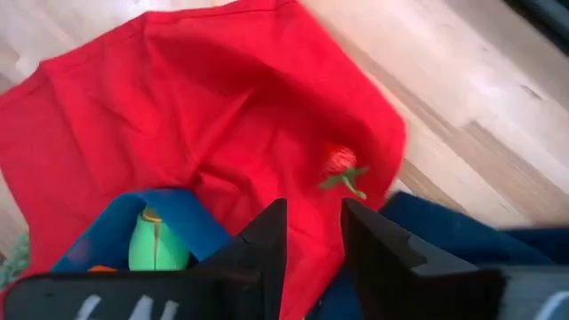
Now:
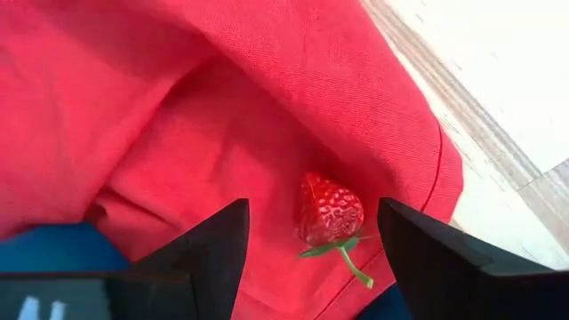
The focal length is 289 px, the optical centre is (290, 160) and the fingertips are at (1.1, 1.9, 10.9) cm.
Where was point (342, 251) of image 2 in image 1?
[346, 180]
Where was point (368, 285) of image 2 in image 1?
[363, 197]
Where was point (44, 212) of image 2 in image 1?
[168, 179]
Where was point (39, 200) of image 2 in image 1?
[165, 173]
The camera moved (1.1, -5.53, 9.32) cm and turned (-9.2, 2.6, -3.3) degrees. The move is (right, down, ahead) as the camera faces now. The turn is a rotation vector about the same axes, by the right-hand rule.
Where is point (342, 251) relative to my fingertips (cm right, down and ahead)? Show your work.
Same point in image 1: (346, 180)
Lens distortion: small
Without the rotation = (346, 180) rotated by (9.2, -2.6, 3.3) degrees = (333, 136)
Disparity in y = 136 - 251 = -115 px
Pixels from centre = 136 - 160 = -24 px
Depth = (focal length * move down - pixels from centre * move ahead) / disparity = (289 * (-5.53) - (-24) * 9.32) / (-115) = (-1598.17 - (-223.68)) / (-115) = -1374.49 / (-115) = 12.0 cm
Right of the camera = (x - centre x) * depth / focal length = (342 - 290) * 12.0 / 289 = 2.2 cm
Down from the camera = (y - centre y) * depth / focal length = (251 - 160) * 12.0 / 289 = 3.8 cm
From the fingertips = (right, down, depth) - fingertips = (2.2, 3.8, 12.0) - (1.1, 1.9, 10.9) = (1.1, 1.9, 1.1) cm
If I closed now, would that point be between the fingertips? no
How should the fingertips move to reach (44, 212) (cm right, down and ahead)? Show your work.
Same point in image 1: (168, 179)
Lens distortion: small
Without the rotation = (168, 179) rotated by (9.2, -2.6, 3.3) degrees = (152, 125)
Disparity in x = 152 - 44 = 108 px
Pixels from centre = 152 - 290 = -138 px
Depth = (focal length * move right - pixels from centre * move ahead) / disparity = (289 * 1.1 - (-138) * 9.32) / 108 = (317.9 - (-1286.16)) / 108 = 1604.06 / 108 = 14.9 cm
Right of the camera ≈ -12.9 cm
Down from the camera ≈ 2.7 cm
From the fingertips = (right, down, depth) - fingertips = (-12.9, 2.7, 14.9) - (1.1, 1.9, 10.9) = (-14.0, 0.8, 4.0) cm
If I closed now, would that point be between the fingertips? no
